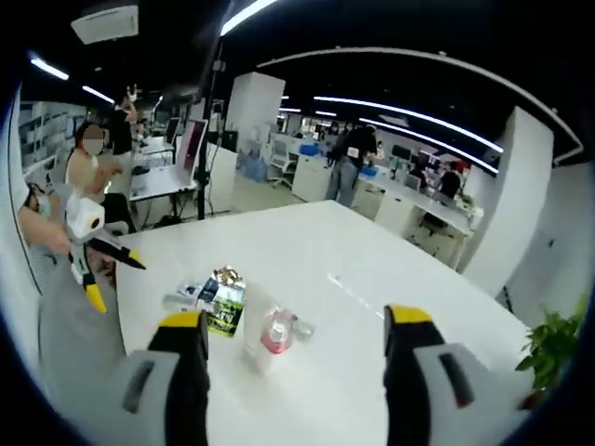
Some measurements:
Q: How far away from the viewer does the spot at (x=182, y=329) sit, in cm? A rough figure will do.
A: 7 centimetres
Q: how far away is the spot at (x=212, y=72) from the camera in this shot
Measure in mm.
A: 569 millimetres
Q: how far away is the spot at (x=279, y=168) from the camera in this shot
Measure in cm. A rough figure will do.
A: 353 centimetres
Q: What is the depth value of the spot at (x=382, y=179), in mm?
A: 2781 millimetres
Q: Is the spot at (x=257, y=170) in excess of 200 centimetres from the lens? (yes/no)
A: yes
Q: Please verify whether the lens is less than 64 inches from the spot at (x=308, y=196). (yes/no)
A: no
